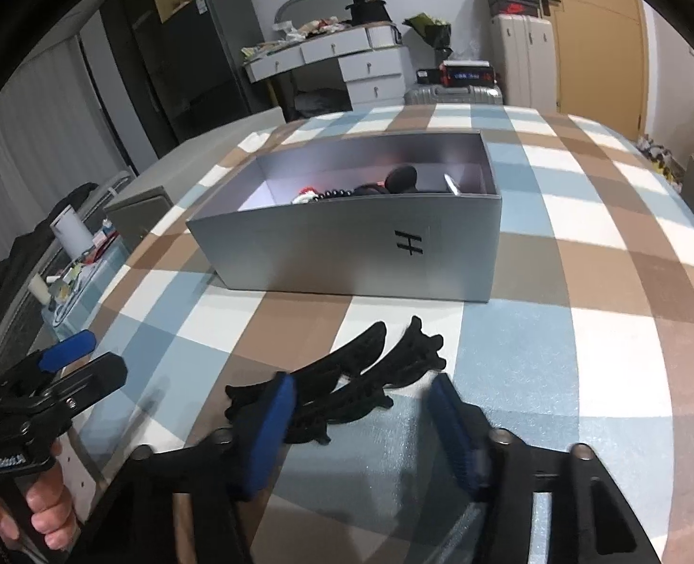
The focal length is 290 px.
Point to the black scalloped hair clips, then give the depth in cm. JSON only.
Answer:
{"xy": [355, 381], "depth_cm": 12.5}

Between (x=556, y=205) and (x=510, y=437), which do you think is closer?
(x=510, y=437)

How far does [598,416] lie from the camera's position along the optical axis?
3.30 inches

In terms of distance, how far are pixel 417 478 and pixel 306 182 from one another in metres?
0.221

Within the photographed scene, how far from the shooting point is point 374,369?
4.92 inches

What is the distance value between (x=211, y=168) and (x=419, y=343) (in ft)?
1.620

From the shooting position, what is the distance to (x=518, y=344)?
0.405 feet

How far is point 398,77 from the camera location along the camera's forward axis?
1.299 m

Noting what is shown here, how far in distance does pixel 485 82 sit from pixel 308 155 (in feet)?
4.240

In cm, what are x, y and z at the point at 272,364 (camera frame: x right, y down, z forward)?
(-4.1, 4.5, 15.3)

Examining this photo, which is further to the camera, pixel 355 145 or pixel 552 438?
pixel 355 145

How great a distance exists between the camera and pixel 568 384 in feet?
0.329

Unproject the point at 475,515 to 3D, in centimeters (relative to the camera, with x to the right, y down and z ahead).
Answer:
(4.8, 8.8, 7.7)

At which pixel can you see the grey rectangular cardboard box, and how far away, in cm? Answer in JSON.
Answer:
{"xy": [355, 238], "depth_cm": 14.0}

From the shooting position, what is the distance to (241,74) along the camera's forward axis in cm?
148.8

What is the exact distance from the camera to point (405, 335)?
0.135 meters

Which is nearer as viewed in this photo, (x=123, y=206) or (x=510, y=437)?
(x=510, y=437)

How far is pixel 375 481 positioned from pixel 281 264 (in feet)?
0.413

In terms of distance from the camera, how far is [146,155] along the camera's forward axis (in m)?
2.215
